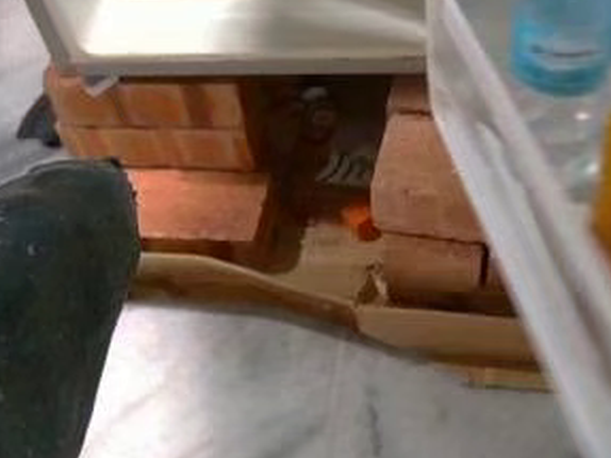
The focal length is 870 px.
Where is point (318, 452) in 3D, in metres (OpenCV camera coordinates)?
(0.014, 0.208, 0.820)

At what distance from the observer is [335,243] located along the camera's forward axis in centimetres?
93.2

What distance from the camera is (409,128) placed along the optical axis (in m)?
0.79

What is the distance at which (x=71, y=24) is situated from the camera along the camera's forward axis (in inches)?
31.29

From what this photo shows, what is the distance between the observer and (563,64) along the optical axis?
1.476ft

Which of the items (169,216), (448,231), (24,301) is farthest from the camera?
(169,216)

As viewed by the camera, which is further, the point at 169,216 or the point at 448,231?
the point at 169,216

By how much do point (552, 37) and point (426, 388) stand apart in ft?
1.55

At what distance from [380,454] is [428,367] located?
99 mm

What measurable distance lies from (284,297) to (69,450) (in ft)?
2.64

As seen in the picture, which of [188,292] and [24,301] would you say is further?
[188,292]

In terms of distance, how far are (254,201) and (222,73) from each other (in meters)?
0.15

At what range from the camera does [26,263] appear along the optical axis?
7.3cm

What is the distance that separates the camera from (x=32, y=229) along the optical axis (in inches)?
3.01

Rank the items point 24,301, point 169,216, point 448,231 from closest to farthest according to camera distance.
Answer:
point 24,301 < point 448,231 < point 169,216

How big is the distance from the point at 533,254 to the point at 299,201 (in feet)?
1.70

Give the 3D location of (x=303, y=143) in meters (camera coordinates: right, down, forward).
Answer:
(-0.001, -0.101, 1.000)

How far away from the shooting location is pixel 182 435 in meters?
0.85

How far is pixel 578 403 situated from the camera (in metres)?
0.40

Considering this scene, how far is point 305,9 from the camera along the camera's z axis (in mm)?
804

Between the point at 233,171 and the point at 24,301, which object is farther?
the point at 233,171

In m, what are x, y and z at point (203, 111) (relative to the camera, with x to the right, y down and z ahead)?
(-0.103, -0.120, 0.873)

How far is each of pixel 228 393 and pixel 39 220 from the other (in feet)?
2.65
